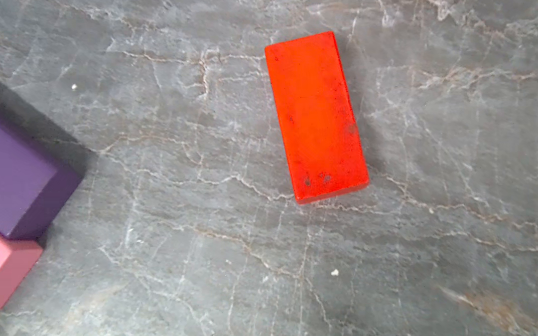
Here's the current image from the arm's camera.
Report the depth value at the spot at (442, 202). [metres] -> That's 0.131 metres.
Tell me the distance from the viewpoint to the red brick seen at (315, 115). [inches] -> It's 5.2 inches away.
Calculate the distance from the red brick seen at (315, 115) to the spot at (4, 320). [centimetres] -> Roughly 14.7 centimetres in a straight line.
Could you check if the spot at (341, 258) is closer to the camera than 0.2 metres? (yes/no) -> yes
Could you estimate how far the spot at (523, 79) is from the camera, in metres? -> 0.134 metres, roughly.
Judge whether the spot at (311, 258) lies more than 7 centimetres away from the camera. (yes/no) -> yes
